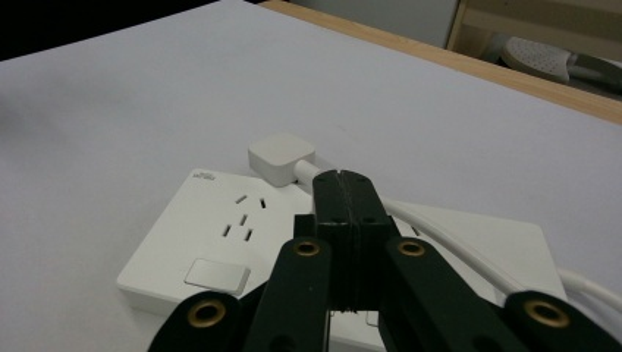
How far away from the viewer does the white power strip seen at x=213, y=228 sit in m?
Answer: The white power strip seen at x=213, y=228 sits about 0.175 m away.
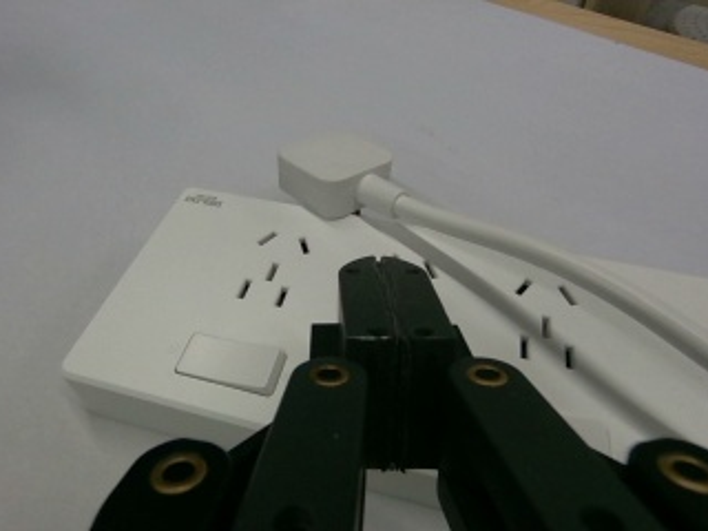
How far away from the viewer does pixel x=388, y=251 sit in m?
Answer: Pixel x=388, y=251 sits about 0.165 m away.
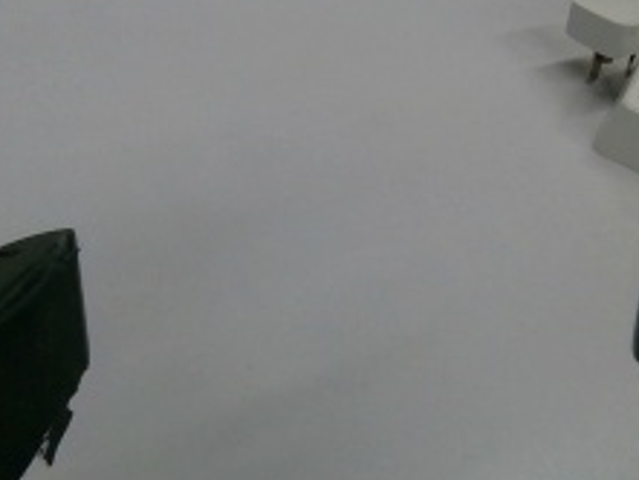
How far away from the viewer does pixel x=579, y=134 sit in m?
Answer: Pixel x=579, y=134 sits about 0.263 m away.
